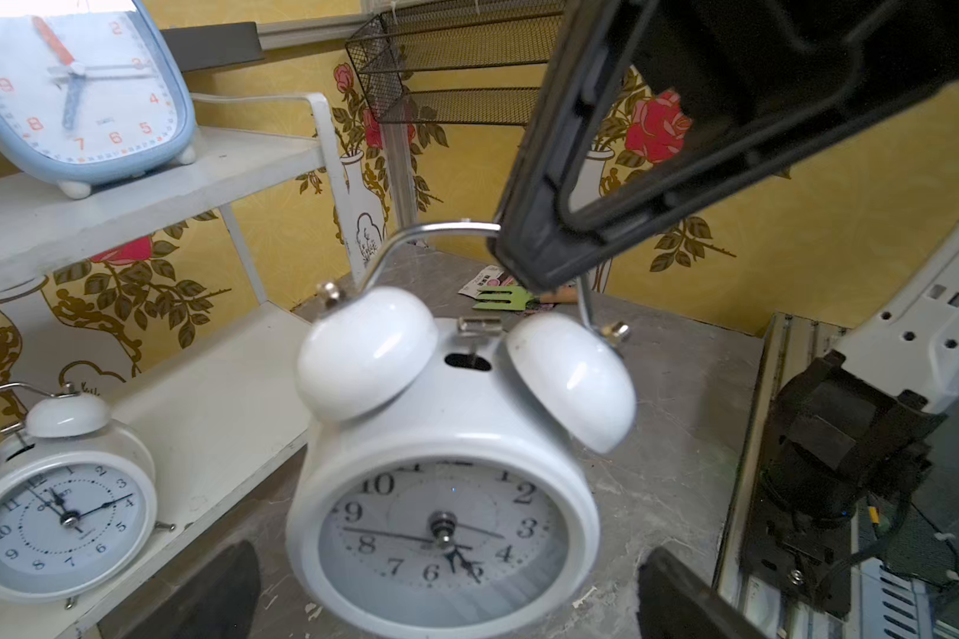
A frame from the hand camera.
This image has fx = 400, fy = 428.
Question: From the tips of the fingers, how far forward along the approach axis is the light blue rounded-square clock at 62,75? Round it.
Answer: 17 cm.

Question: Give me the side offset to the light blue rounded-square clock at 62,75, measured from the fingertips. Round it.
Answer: 18 cm left.

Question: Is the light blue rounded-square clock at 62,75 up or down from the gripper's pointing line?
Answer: Up.

